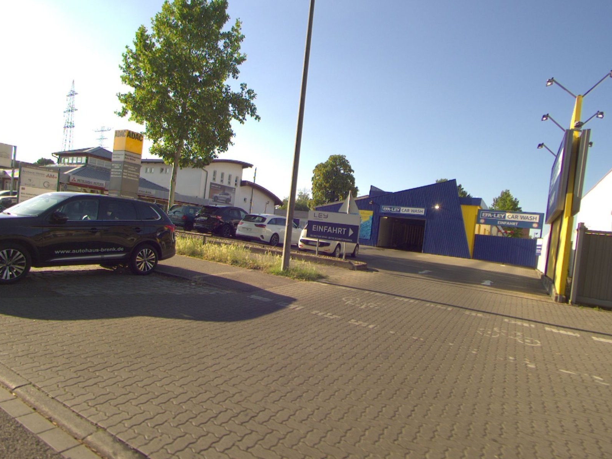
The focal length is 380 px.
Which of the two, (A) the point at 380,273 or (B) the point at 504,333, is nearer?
(B) the point at 504,333

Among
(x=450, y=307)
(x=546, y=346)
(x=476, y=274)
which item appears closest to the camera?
(x=546, y=346)

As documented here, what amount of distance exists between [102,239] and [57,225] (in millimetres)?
866

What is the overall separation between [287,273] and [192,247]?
4041 millimetres

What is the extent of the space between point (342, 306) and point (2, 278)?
5.97 m

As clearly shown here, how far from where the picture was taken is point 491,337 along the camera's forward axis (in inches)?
240

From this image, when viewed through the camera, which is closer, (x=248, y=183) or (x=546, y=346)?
(x=546, y=346)

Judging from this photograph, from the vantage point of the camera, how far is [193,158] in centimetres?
2449

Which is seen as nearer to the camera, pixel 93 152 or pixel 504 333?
pixel 504 333

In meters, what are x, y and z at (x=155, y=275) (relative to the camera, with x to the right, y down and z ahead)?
(-3.48, 1.02, 8.53)

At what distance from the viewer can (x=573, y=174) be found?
11780 millimetres

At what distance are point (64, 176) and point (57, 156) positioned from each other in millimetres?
13335

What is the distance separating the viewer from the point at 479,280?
14579mm

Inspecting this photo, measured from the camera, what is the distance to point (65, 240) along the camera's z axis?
6.74m

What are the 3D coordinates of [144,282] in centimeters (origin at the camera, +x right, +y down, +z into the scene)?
(-340, 107, 774)

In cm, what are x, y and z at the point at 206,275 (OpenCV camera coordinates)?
(-239, 105, 891)

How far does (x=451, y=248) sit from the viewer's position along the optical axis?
27.6 m

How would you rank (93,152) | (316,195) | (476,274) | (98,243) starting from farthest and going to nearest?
1. (316,195)
2. (93,152)
3. (476,274)
4. (98,243)

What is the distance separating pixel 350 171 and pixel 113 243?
6641 cm

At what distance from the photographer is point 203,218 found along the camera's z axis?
18908 millimetres

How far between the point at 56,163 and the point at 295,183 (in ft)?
142

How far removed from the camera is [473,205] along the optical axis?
27.2m

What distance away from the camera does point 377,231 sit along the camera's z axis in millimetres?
30371
